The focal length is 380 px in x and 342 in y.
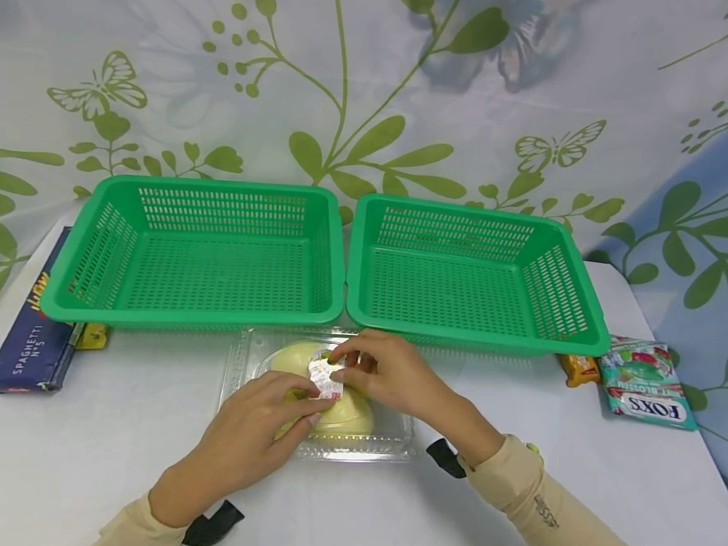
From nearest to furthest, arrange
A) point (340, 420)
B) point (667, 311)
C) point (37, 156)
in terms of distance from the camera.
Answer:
point (340, 420) → point (37, 156) → point (667, 311)

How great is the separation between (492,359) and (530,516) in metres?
0.273

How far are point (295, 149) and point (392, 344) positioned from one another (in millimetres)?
351

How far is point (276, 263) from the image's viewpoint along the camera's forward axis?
0.624 metres

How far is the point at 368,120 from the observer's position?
1.706ft

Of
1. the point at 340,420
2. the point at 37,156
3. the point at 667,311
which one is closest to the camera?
the point at 340,420

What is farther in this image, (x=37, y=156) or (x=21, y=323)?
(x=37, y=156)

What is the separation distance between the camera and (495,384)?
0.573 m

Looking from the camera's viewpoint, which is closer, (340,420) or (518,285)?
(340,420)

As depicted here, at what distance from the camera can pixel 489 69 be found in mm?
475

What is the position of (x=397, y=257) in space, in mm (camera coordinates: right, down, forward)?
(57, -30, 678)

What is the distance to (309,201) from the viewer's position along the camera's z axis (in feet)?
1.987

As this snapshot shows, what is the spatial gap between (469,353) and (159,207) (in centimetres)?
54.9

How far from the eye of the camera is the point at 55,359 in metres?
0.445

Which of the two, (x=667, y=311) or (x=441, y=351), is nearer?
(x=441, y=351)

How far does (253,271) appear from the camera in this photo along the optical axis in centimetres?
60.6

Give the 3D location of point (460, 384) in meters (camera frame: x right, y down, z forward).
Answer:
(0.140, 0.181, 0.570)

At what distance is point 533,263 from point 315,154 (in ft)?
1.369

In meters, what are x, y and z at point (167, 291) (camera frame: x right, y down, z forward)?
(-0.294, 0.030, 0.559)

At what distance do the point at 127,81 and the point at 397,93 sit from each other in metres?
0.343

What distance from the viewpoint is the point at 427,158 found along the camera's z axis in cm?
57.5

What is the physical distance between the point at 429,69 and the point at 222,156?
1.041ft

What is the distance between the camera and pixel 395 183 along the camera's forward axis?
0.615 meters
